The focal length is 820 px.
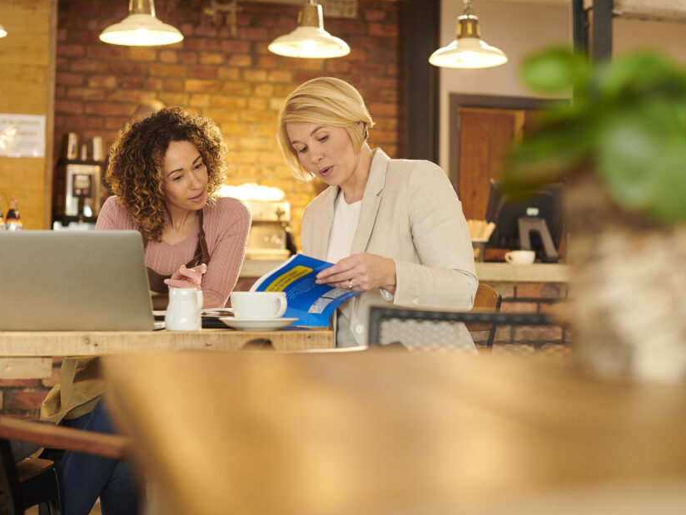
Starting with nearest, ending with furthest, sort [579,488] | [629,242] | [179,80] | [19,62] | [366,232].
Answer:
[579,488], [629,242], [366,232], [19,62], [179,80]

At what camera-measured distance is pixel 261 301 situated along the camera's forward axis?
1538mm

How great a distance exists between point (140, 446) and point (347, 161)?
176 cm

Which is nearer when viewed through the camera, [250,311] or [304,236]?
[250,311]

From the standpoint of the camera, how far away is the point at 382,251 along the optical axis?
6.71 feet

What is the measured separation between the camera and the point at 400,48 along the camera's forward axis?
6.50m

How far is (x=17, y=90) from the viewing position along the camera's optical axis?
199 inches

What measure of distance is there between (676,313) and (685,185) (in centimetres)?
10

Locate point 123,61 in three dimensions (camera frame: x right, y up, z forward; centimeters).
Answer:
(-163, 145, 608)

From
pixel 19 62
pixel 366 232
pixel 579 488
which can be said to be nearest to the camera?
pixel 579 488

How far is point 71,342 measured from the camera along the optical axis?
1390 mm

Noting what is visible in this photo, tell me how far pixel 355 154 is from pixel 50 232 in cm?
101

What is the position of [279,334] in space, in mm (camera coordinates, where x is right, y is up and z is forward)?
(-113, -138, 1473)

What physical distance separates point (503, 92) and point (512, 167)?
5.92 metres

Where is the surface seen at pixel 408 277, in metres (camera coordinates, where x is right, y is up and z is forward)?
(0.15, -0.05, 1.83)

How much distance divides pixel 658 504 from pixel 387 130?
629 centimetres

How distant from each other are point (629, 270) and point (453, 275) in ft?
4.29

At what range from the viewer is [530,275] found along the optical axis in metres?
3.32

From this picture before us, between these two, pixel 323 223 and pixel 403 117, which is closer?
pixel 323 223

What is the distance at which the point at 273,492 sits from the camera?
30 cm

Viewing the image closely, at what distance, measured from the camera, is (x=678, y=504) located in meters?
0.30

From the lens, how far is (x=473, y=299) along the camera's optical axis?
202 cm

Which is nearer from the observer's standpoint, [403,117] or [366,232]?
[366,232]
